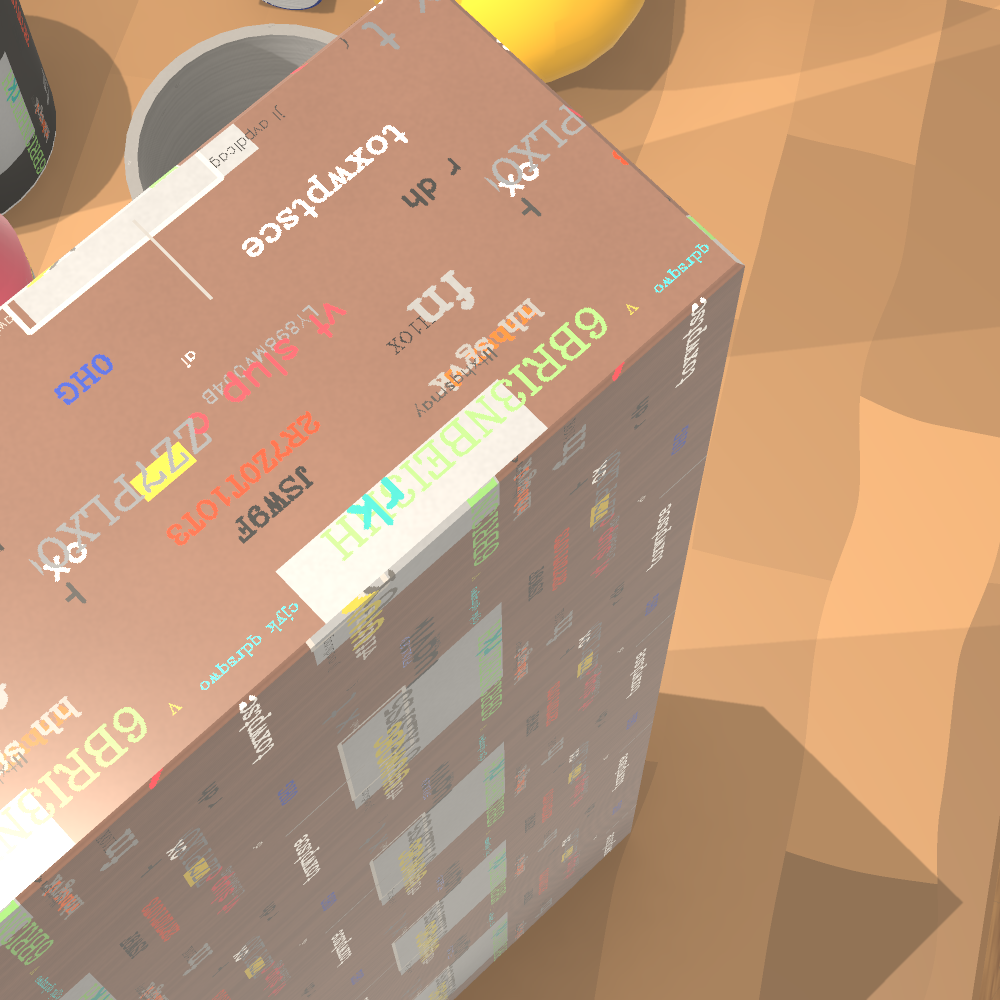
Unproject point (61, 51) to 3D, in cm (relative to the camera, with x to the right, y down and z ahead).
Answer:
(-12.2, -12.5, 65.7)

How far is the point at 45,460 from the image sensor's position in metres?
0.279

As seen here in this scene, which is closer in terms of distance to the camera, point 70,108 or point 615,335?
point 615,335

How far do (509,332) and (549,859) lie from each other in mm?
250

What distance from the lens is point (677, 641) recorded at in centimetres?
59.5

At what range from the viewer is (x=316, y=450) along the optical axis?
279mm

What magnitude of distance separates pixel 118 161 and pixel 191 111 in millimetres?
87

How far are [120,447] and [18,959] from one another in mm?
61

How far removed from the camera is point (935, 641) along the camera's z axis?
1.950 feet

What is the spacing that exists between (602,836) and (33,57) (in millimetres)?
250

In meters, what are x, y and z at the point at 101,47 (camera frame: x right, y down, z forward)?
(-0.111, -0.126, 0.657)

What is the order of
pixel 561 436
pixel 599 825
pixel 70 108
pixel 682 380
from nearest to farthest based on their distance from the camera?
pixel 561 436 < pixel 682 380 < pixel 599 825 < pixel 70 108

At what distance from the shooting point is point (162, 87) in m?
0.547

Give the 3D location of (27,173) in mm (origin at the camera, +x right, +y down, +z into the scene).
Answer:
(-126, -87, 630)

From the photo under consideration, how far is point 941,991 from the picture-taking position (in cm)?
56.3

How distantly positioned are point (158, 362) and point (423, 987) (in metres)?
0.263

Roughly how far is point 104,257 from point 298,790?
7.6 centimetres

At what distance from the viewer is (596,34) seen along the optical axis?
0.611 m

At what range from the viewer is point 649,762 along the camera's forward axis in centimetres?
58.4

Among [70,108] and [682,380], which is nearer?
[682,380]

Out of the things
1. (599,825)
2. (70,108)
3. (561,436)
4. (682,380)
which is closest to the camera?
(561,436)

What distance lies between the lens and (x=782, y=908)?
1.873ft

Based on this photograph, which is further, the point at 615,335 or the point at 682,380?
the point at 682,380
